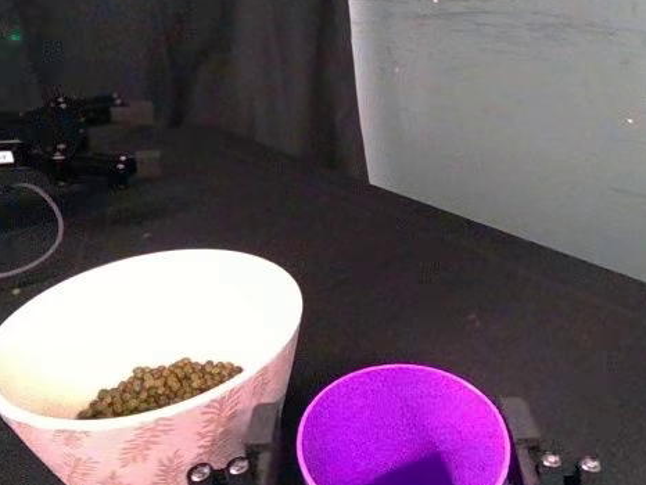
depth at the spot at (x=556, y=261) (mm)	412
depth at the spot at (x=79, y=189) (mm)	663
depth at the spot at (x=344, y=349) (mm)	358
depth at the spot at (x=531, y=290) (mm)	384
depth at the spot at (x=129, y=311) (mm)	297
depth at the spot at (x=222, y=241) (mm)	502
